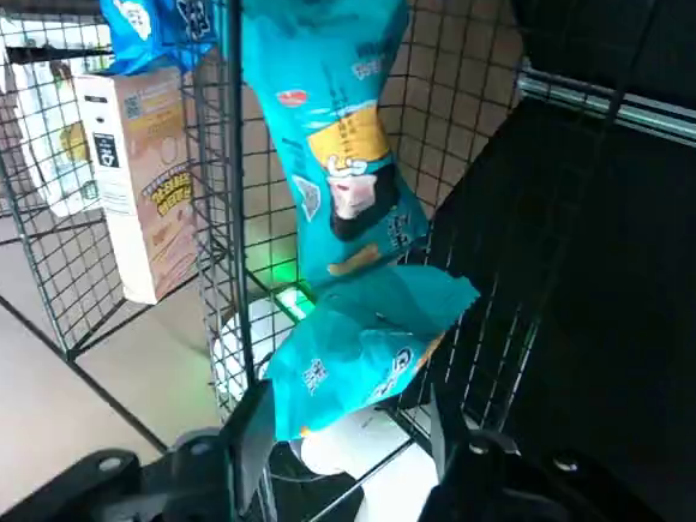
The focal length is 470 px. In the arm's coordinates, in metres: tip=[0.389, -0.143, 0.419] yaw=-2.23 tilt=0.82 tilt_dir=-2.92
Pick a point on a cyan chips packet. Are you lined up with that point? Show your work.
Cyan chips packet: pixel (361, 343)
Where the gripper would land, going straight down: (147, 175)
Gap right in the image ~ 0.011 m
Gap up in the image ~ 0.010 m (as if seen from straight overhead; perspective puts the point's pixel below the landing spot)
Image right, in the arm's axes = (cos(yaw), sin(yaw)) = (cos(-2.23), sin(-2.23)) = (-0.612, -0.790)
Image up, in the arm's axes = (-sin(yaw), cos(yaw)) = (0.790, -0.612)
Move = gap right * image right + gap up * image up = 0.011 * (-0.612, -0.790) + 0.010 * (0.790, -0.612) = (0.001, -0.015) m
New position = tip + move = (0.389, -0.143) + (0.001, -0.015) = (0.390, -0.158) m
Length of the move = sqrt(0.001**2 + (-0.015)**2) = 0.015 m
Lined up (within 0.02 m)? 0.015 < 0.02, so yes
